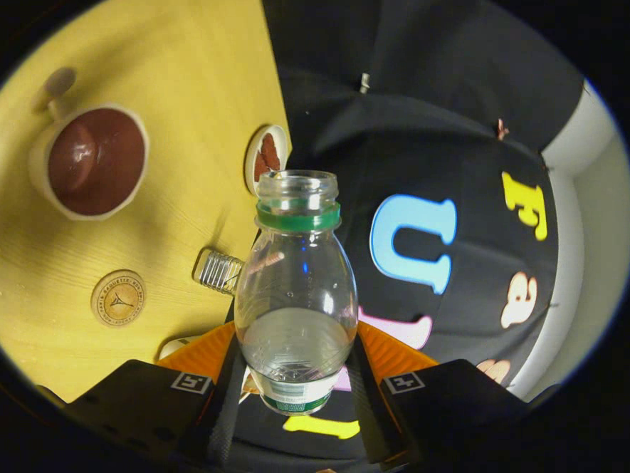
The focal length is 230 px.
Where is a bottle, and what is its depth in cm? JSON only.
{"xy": [295, 306], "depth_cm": 8.9}
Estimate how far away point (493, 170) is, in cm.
67.6
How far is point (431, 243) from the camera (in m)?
0.62
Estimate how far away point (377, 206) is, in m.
0.67
